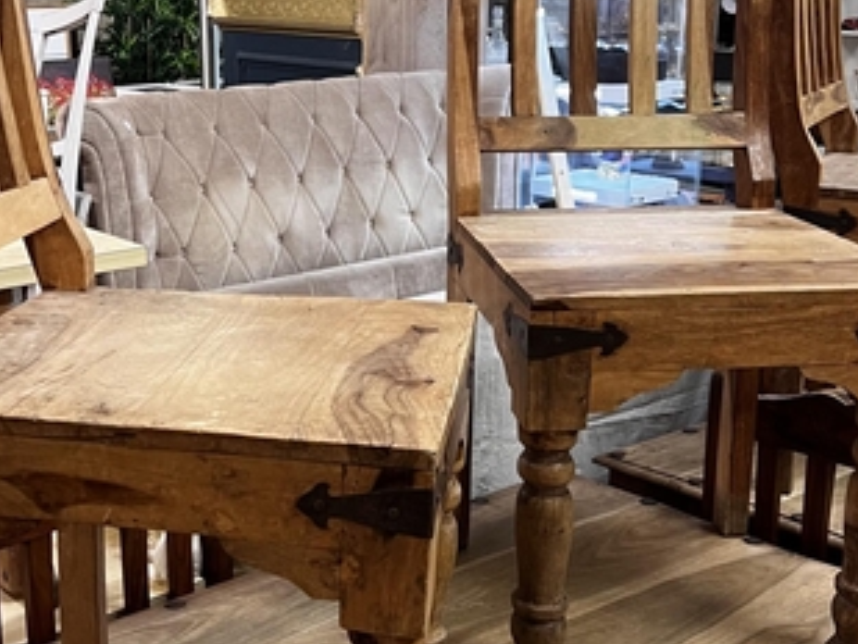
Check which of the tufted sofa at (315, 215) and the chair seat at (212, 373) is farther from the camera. tufted sofa
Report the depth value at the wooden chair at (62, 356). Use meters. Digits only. 2.0
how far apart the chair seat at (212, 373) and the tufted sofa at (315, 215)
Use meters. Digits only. 2.1
